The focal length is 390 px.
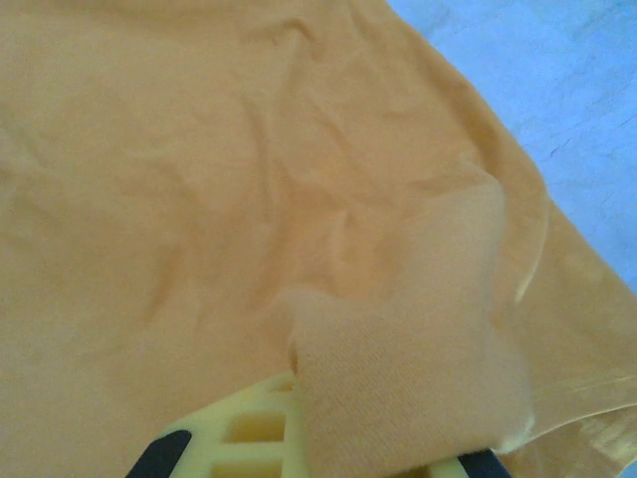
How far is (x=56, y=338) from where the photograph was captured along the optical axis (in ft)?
0.656

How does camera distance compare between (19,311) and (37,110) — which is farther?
(37,110)

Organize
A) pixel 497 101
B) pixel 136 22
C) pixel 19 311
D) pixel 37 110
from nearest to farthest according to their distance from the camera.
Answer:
pixel 19 311, pixel 37 110, pixel 136 22, pixel 497 101

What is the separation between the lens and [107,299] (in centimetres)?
21.0

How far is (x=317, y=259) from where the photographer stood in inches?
9.30

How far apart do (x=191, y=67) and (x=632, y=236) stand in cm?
34.0

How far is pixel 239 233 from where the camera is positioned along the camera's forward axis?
234mm

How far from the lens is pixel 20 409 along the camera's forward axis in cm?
18.7

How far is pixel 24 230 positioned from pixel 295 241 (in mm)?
151

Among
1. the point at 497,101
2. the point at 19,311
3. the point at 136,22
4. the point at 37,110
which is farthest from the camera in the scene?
the point at 497,101

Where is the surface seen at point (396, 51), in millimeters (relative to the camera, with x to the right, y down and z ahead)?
(66, -148, 305)

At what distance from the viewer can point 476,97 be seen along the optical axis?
296mm

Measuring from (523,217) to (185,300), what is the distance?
0.226m

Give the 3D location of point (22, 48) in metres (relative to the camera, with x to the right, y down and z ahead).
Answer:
(-0.189, -0.125, 0.252)

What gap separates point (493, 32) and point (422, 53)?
7.6cm

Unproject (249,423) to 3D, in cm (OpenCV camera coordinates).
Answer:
(-1.2, 3.6, 7.6)

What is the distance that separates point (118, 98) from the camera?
0.251 metres

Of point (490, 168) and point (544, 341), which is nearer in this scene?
point (544, 341)

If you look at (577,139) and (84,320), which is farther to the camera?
(577,139)

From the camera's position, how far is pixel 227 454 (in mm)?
63

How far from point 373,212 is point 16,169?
0.705 feet

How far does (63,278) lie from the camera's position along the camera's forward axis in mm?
210
